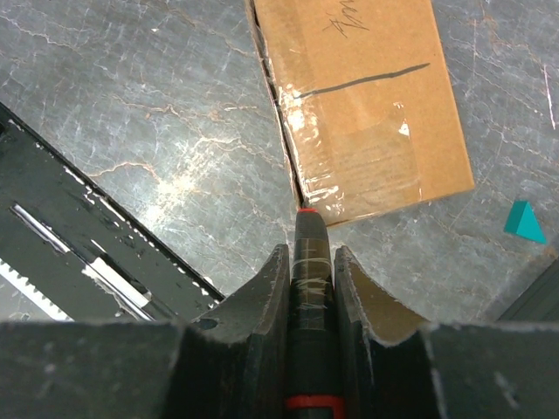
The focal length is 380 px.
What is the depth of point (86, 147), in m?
0.389
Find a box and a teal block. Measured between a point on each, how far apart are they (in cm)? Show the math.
Box: pixel (349, 51), depth ≈ 23.8 cm
Teal block: pixel (522, 224), depth ≈ 38.0 cm
Difference in the image plane ≈ 21.9 cm
Depth difference = 38.0 − 23.8 = 14.2 cm
Straight-line distance = √(difference in the image plane² + depth difference²) = √(21.9² + 14.2²) = 26.1 cm
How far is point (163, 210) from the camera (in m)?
0.393
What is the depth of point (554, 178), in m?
0.406
